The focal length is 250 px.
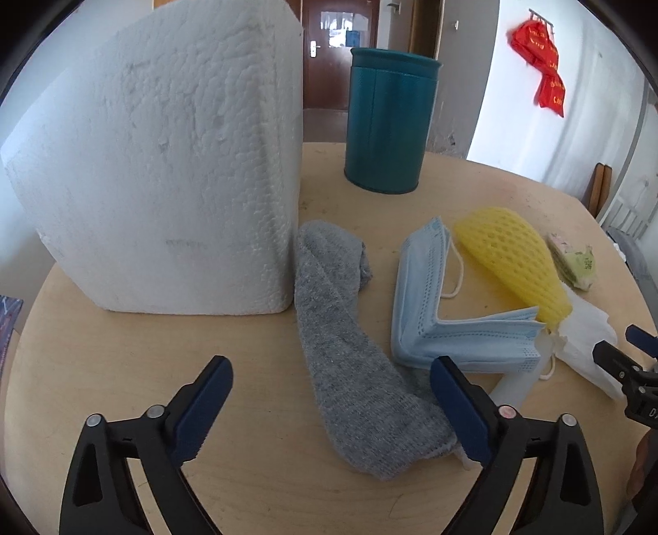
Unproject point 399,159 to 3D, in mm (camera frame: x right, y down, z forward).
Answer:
(66, -122, 215)

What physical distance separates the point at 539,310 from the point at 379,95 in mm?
210

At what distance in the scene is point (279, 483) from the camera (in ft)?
0.306

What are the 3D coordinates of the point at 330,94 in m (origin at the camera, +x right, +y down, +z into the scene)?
(0.002, -2.799, 2.915)

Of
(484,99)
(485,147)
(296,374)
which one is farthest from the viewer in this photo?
(485,147)

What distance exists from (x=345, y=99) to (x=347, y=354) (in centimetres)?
400.4

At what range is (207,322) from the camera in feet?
0.481

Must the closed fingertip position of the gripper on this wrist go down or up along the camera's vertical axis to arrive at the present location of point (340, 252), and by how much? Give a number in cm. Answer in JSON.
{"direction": "up", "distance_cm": 5.3}

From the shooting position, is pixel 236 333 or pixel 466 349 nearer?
pixel 466 349

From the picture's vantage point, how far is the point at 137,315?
0.146m

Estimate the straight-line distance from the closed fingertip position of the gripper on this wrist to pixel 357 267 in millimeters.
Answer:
48

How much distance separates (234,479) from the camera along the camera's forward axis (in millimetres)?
92

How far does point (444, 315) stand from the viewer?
0.155m

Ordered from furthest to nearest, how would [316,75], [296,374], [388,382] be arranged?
[316,75] → [296,374] → [388,382]

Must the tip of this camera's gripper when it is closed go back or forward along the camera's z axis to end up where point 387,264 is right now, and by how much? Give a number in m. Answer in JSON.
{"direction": "forward", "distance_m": 0.051}

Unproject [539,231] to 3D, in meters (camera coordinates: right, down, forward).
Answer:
(0.259, -0.069, 0.229)

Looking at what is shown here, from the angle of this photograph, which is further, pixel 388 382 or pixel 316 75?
pixel 316 75

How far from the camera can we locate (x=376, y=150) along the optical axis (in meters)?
0.211

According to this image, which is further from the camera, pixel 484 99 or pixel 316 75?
pixel 316 75

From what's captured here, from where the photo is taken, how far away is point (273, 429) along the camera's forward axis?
0.111 metres

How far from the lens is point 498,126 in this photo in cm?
103.2

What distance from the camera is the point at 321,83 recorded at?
276.4 cm

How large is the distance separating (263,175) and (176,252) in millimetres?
58

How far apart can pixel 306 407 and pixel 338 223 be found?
0.147 meters

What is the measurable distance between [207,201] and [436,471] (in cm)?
16.2

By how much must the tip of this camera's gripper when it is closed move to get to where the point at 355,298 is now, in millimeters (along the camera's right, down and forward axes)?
(13, -29, 2)

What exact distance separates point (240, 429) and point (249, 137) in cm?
12.9
